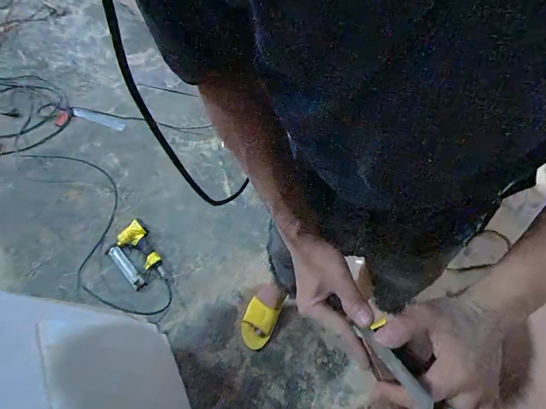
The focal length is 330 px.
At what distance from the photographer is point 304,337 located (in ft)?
3.761

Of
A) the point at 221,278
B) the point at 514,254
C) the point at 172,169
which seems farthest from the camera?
the point at 172,169

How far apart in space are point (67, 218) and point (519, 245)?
147.6cm

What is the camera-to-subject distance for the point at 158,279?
122.6 centimetres

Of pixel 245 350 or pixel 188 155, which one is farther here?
pixel 188 155

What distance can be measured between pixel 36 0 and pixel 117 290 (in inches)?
73.32

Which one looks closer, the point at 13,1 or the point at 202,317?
the point at 202,317

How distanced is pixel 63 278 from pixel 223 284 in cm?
58.3

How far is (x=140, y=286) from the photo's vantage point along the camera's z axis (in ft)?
3.988

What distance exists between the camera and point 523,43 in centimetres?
27.8

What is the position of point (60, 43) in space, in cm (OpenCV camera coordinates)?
(-120.0, -91.0, 184.7)

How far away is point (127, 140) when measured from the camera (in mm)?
1508

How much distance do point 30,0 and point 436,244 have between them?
254.6cm

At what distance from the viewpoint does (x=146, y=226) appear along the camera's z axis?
4.297 feet

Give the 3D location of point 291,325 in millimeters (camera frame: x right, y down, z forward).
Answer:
(66, 431, 1163)

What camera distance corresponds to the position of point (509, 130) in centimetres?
29.3

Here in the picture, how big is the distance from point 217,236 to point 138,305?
0.381 m

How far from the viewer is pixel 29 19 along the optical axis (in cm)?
183.3

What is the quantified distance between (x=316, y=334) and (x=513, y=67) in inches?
41.00

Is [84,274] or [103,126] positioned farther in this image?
[103,126]

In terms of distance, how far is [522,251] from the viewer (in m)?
0.303

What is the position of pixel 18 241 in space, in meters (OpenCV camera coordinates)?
(-0.996, 0.144, 1.280)

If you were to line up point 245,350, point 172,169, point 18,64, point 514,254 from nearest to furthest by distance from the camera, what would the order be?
1. point 514,254
2. point 245,350
3. point 172,169
4. point 18,64
